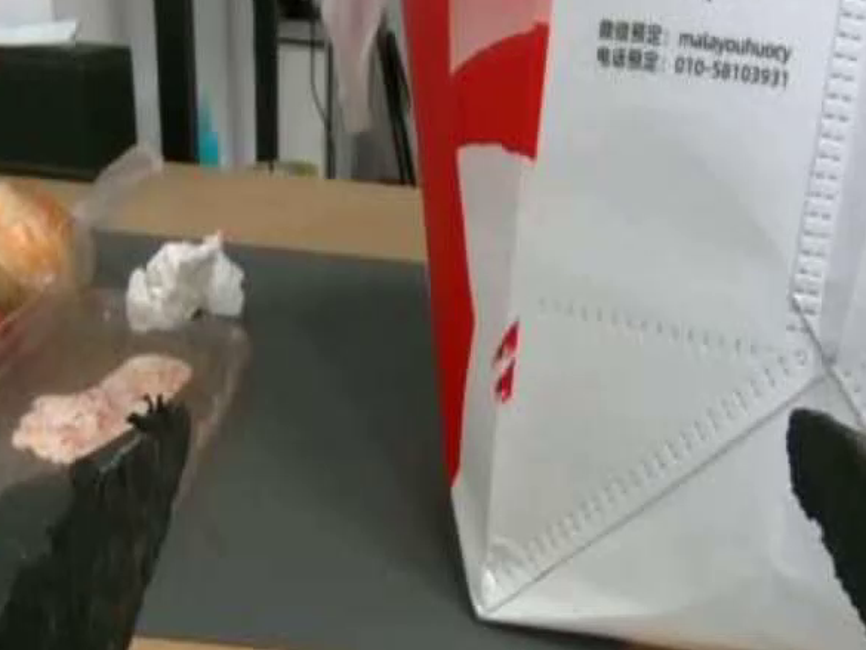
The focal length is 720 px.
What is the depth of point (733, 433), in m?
0.240
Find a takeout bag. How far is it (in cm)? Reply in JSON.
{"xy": [757, 265], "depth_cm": 22.9}
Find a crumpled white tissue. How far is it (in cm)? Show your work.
Location: (187, 283)
Edge pixels: (125, 292), (244, 274)
Size in pixels = √((244 - 125)² + (292 - 274)²) = 120 px
True size ≈ 8.2 cm
Depth = focal length × true size / size in pixels = 720 × 8.2 / 120 = 49.2 cm
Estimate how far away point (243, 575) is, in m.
0.295
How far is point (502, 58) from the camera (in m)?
0.247
